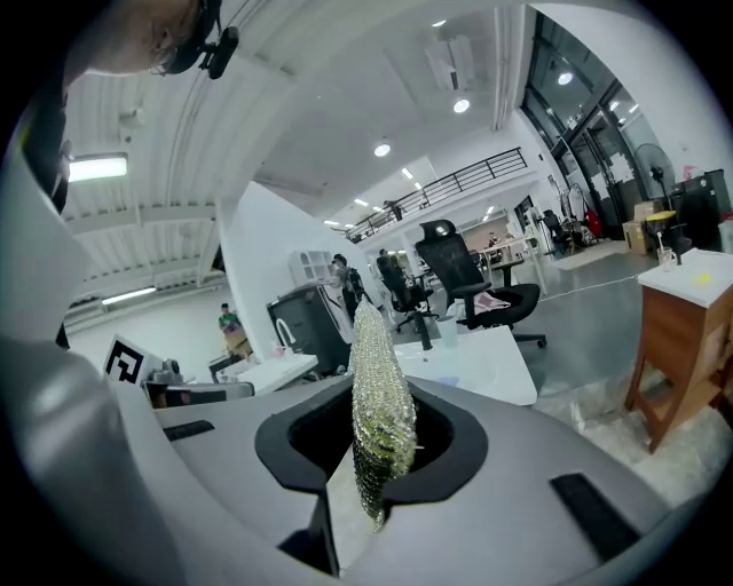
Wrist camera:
Say the depth of the surface at (394, 327). I need it in centimeters.
277 centimeters
Please give distance of the surface at (465, 192) from the surface at (388, 269). I need it in centimeters.
448 centimeters
Based on this photo, what's the distance between the surface at (253, 301) and the surface at (394, 327)? I need it in centimeters.
204 centimeters
Answer this for the image: the surface at (296, 285) closer to the camera than the surface at (389, 218)?
yep
does the surface at (465, 192) sit closer to the lens than the surface at (253, 301) does
nope
Please give distance of the surface at (296, 285) from the surface at (420, 362). I need it in centimeters.
288 centimeters
